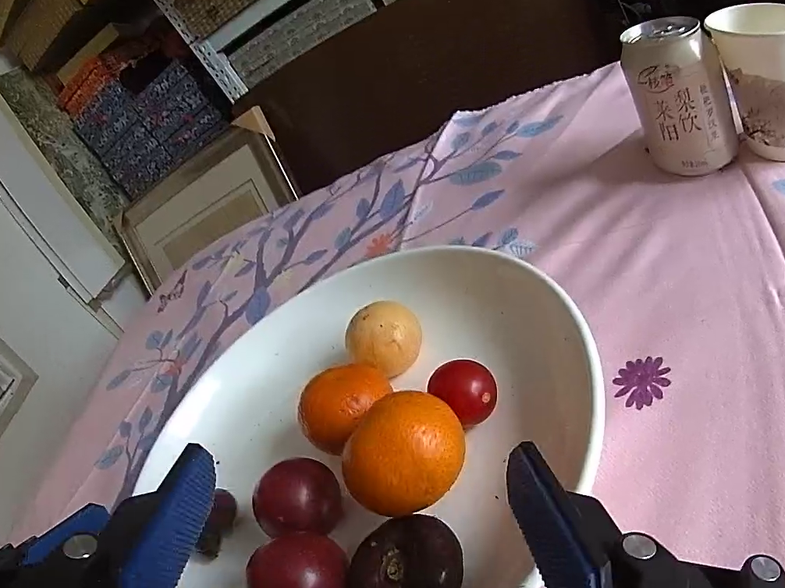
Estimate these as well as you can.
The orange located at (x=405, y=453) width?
3.8 cm

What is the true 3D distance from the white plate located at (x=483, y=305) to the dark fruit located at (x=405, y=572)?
13.9 cm

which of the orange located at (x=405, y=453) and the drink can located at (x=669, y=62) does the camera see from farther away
the drink can

